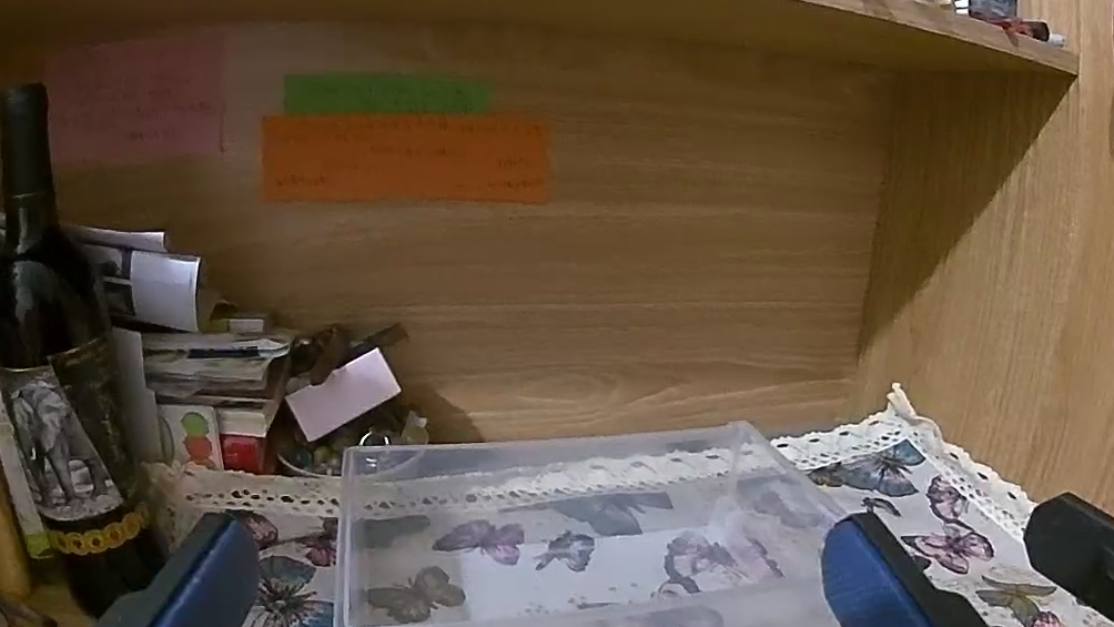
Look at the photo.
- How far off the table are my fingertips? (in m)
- 0.189 metres
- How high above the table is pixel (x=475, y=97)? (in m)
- 0.258 metres
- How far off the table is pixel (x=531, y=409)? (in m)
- 0.015 metres
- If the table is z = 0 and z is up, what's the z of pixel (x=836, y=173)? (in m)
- 0.222 metres
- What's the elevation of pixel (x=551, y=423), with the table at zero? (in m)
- 0.000 metres
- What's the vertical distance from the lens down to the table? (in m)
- 0.266 metres
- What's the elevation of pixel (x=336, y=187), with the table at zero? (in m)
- 0.192 metres
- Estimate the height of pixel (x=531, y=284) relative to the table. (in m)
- 0.119 metres
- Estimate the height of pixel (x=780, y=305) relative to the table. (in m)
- 0.100 metres
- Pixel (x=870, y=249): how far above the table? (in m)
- 0.155 metres
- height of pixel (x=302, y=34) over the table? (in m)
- 0.302 metres
